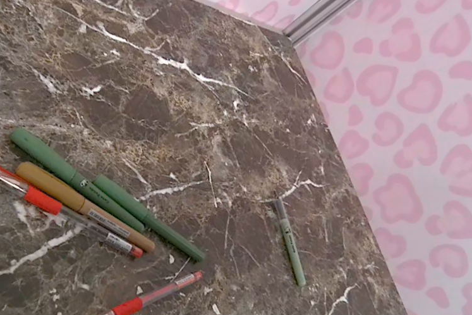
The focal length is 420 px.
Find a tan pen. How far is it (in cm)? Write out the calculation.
Position in the image: (28, 169)
Edge pixels: (19, 165), (152, 249)
Apparent size = sqrt((152 - 19)^2 + (249 - 165)^2) = 157 px
True size ≈ 13.5 cm
Distance from the camera = focal length * true size / apparent size = 420 * 13.5 / 157 = 36.1 cm
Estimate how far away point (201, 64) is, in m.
0.59
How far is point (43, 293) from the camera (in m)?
0.32
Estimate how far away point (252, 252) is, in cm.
50.7
